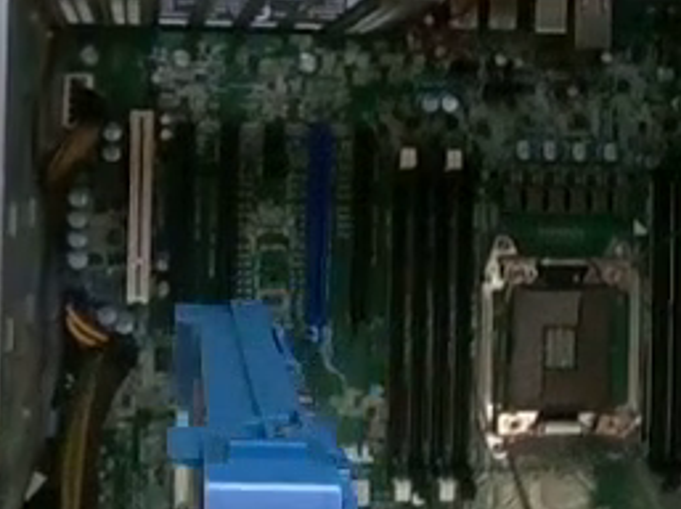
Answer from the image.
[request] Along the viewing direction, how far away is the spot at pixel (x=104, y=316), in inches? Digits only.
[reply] 18
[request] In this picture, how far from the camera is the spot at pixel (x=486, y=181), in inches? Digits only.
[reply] 20
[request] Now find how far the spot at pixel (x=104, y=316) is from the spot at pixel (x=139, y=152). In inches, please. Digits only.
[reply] 3
